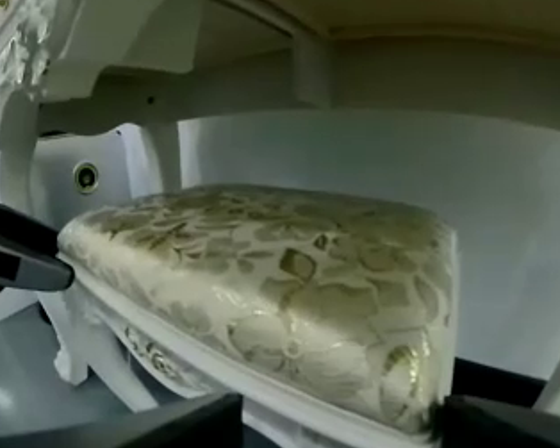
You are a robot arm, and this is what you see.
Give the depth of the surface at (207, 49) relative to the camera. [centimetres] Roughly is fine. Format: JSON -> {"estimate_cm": 39}
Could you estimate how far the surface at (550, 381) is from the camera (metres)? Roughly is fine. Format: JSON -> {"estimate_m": 0.25}
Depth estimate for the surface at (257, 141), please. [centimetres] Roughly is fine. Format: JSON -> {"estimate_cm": 57}
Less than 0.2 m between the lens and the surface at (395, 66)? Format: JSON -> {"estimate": false}
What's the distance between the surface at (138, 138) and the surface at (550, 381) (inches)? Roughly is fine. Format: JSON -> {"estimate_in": 42}
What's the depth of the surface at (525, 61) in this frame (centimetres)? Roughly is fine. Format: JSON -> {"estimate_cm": 22}
